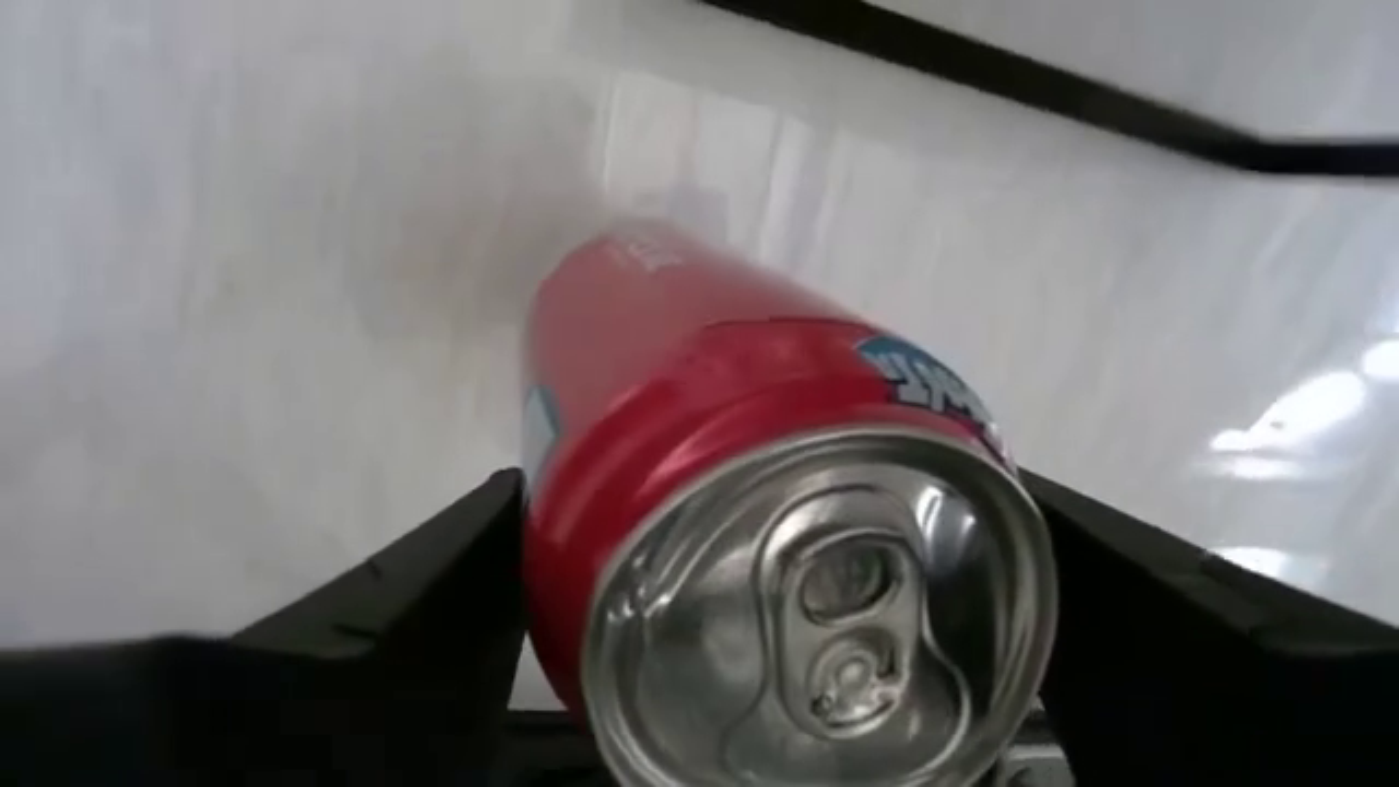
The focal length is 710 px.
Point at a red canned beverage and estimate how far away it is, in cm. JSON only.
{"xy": [790, 560], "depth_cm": 6.8}
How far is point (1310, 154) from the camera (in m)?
0.20
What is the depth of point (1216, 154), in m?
0.20
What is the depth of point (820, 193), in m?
0.18
